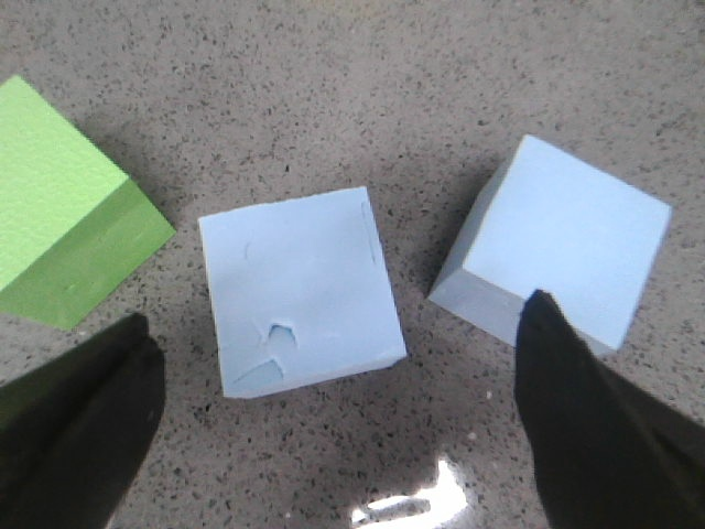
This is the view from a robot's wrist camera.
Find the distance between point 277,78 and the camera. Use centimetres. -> Looks like 27.1 cm.
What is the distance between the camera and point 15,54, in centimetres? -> Depth: 26.6 cm.
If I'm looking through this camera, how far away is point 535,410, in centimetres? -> Looks like 9.6 cm.
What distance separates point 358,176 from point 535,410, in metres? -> Roughly 0.174 m in a straight line.
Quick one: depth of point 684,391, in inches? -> About 9.3 in.
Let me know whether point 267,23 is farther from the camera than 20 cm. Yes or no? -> Yes.
